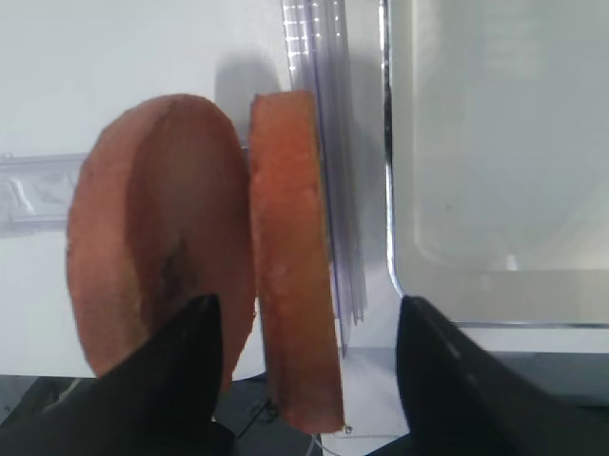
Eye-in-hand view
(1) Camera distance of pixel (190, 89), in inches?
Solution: 7.1 in
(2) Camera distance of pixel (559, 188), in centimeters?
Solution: 17.8 cm
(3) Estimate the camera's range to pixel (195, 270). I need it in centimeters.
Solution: 12.8 cm
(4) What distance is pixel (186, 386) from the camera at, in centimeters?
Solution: 9.2 cm
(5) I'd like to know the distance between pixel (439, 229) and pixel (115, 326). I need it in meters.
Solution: 0.131 m
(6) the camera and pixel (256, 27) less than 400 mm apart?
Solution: Yes
